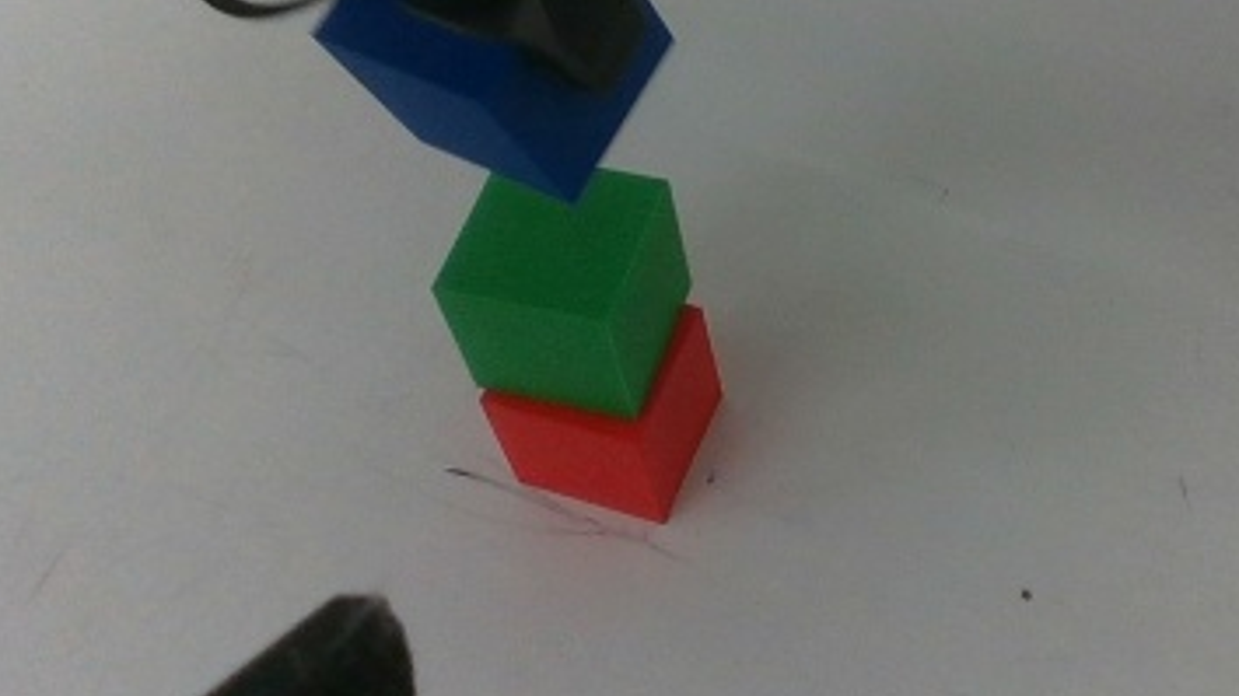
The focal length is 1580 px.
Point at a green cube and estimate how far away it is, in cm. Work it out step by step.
Location: (558, 288)
Edge pixels: (451, 258), (680, 307)
Apparent size = √((680 - 451)² + (307 - 258)²) = 234 px
Real size ≈ 6.6 cm
Depth = focal length · real size / apparent size = 1580 · 6.6 / 234 = 44.6 cm
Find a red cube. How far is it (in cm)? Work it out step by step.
Location: (607, 459)
Edge pixels: (520, 481), (718, 394)
Apparent size = √((718 - 520)² + (481 - 394)²) = 216 px
Real size ≈ 6.6 cm
Depth = focal length · real size / apparent size = 1580 · 6.6 / 216 = 48.3 cm
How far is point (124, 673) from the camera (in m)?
0.47
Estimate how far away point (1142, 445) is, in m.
0.48
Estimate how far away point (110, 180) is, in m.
0.58
